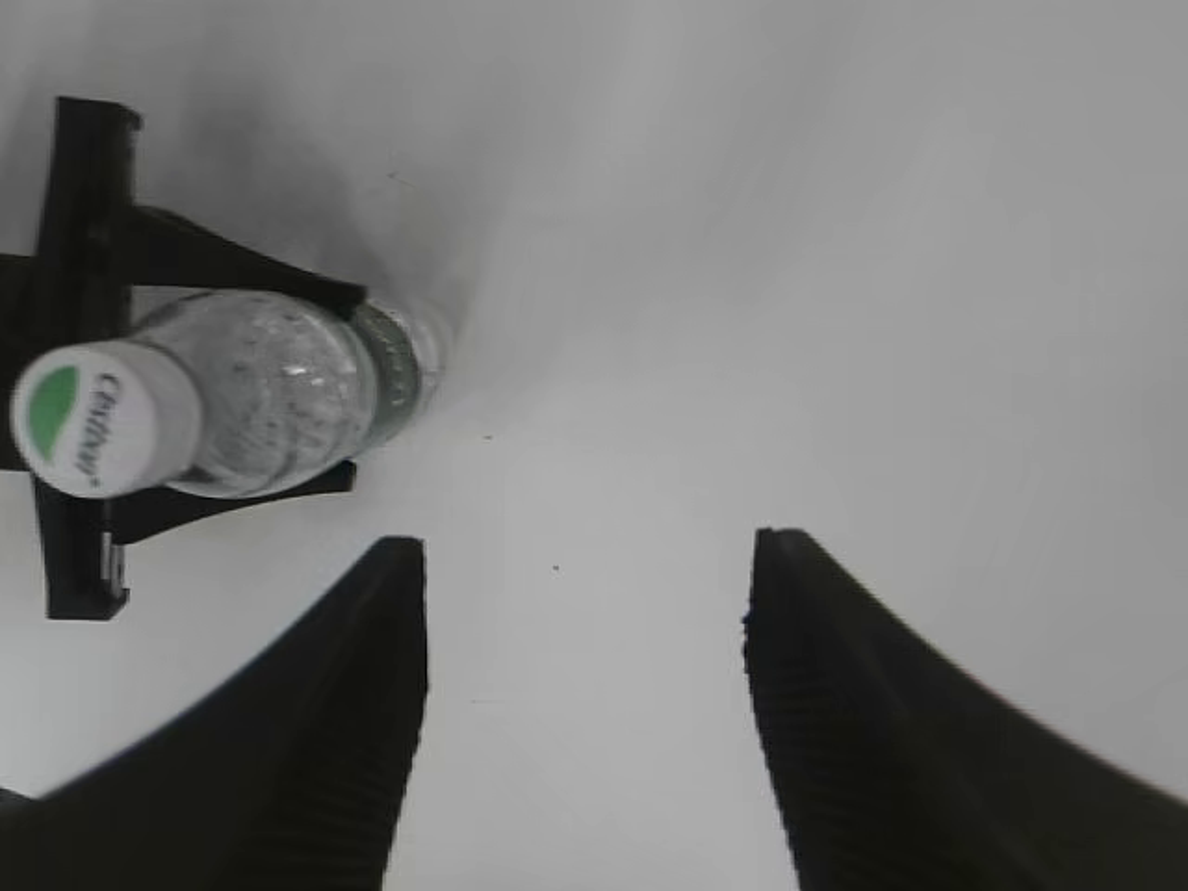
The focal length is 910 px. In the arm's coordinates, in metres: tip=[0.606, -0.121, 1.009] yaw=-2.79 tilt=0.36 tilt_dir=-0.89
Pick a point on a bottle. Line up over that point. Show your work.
Bottle: pixel (299, 390)
Where the gripper would land: (651, 426)
Error right in the picture ≈ -0.094 m
Error up in the picture ≈ 0.020 m
Picture right, in the arm's axes = (cos(yaw), sin(yaw)) = (cos(-2.79), sin(-2.79)) = (-0.939, -0.344)
Picture up, in the arm's axes = (-sin(yaw), cos(yaw)) = (0.344, -0.939)
Move = error right × picture right + error up × picture up = -0.094 × (-0.939, -0.344) + 0.020 × (0.344, -0.939) = (0.095, 0.014) m
New position = tip + move = (0.606, -0.121) + (0.095, 0.014) = (0.701, -0.107) m
Distance to move = √(0.095² + 0.014²) = 0.096 m
Lined up already (within 0.02 m)? 0.096 ≥ 0.02, so no
